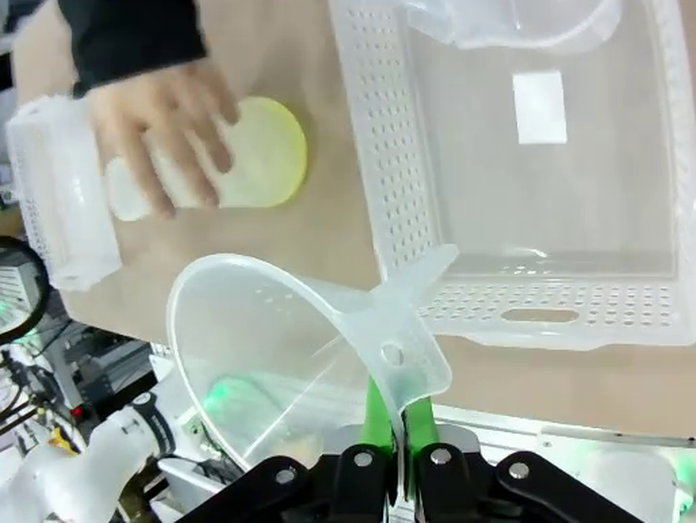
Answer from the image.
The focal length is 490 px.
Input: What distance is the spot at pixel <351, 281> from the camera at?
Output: Approx. 0.462 m.
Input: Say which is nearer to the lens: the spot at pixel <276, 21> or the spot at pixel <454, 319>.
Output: The spot at pixel <454, 319>.
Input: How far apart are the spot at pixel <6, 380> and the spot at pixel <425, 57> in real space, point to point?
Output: Approx. 2.255 m.
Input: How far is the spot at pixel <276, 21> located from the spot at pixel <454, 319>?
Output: Approx. 0.308 m.
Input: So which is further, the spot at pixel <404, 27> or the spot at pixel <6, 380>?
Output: The spot at pixel <6, 380>.
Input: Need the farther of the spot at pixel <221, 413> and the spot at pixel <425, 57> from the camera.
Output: The spot at pixel <425, 57>.
